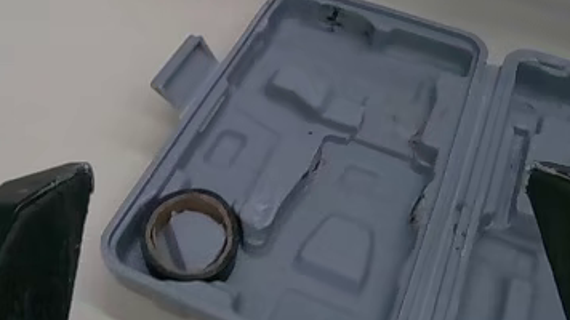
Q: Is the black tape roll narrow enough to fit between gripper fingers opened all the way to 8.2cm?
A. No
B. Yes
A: B. Yes
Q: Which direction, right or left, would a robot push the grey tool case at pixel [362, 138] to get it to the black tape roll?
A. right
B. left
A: B. left
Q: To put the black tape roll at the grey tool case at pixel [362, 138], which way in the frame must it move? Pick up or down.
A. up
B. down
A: A. up
